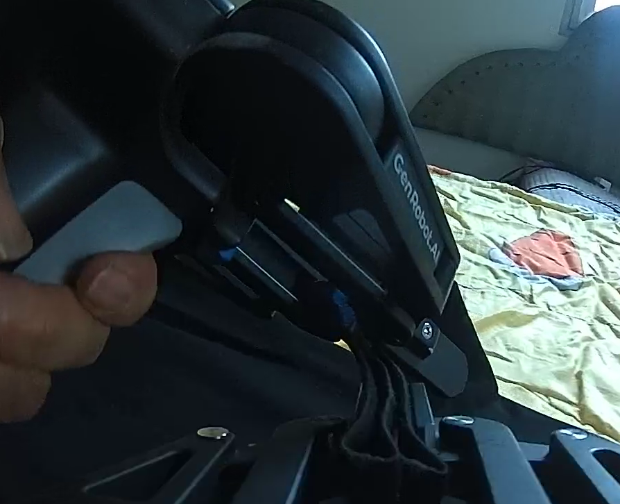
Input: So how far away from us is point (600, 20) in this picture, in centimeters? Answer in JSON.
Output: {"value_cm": 120.7}
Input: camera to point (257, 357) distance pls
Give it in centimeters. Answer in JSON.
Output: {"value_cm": 25.2}
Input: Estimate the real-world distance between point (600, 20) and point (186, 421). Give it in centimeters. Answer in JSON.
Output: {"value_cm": 151.3}
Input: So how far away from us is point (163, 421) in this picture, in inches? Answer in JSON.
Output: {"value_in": 8.0}
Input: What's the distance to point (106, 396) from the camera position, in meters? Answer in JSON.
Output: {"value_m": 0.211}
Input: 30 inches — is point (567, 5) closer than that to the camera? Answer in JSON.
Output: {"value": false}
